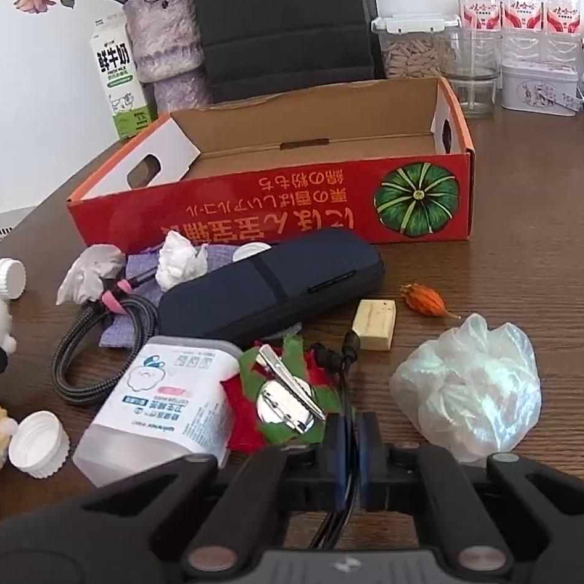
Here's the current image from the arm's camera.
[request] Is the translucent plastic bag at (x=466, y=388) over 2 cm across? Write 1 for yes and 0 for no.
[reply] 1
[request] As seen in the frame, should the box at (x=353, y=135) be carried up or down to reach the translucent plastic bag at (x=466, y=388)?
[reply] Down.
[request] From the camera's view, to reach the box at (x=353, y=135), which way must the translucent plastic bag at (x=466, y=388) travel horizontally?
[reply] Left.
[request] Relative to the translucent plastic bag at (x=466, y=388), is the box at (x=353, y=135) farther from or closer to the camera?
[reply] Farther.
